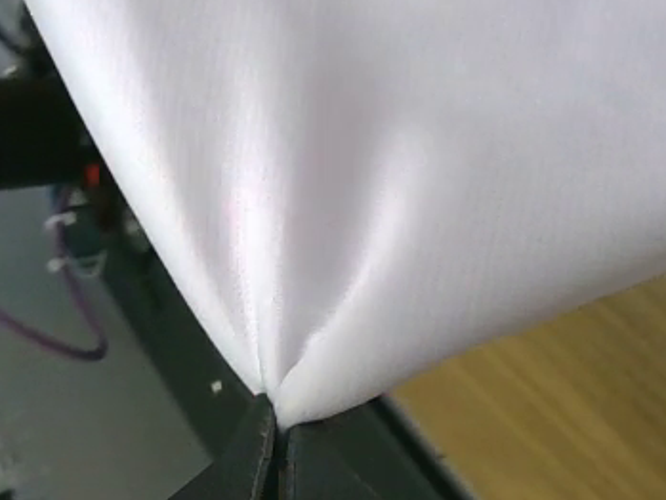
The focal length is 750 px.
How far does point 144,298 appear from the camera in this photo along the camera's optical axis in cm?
43.1

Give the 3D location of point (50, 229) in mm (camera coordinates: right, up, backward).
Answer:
(-198, 14, -523)

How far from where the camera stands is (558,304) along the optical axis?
0.465 ft

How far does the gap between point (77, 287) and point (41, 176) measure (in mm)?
105

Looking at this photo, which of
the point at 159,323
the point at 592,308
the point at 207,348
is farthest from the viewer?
the point at 159,323

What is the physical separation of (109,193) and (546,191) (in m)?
0.34

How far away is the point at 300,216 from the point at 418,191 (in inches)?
0.90

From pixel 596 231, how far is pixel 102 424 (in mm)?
459

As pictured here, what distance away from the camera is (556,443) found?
23.1cm

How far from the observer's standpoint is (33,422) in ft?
2.15

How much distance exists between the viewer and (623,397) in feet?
0.69

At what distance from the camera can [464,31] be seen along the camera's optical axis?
0.520 ft

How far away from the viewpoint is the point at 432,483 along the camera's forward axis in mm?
278

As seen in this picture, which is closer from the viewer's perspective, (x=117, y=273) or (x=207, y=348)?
(x=207, y=348)

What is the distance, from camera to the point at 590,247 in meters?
0.14

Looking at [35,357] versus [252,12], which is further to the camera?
[35,357]

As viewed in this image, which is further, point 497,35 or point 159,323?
point 159,323

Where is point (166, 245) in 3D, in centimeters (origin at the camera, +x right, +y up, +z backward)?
(-3.2, 0.1, -14.4)

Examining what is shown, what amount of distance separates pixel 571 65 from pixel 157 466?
38.9cm

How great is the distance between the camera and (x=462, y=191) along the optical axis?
0.470 feet

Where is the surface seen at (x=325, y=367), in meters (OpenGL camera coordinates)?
(-0.001, -0.021, -0.129)

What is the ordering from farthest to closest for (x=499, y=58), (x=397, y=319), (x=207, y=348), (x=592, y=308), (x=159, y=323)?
(x=159, y=323) > (x=207, y=348) > (x=592, y=308) > (x=499, y=58) > (x=397, y=319)

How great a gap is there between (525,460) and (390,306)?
0.13m
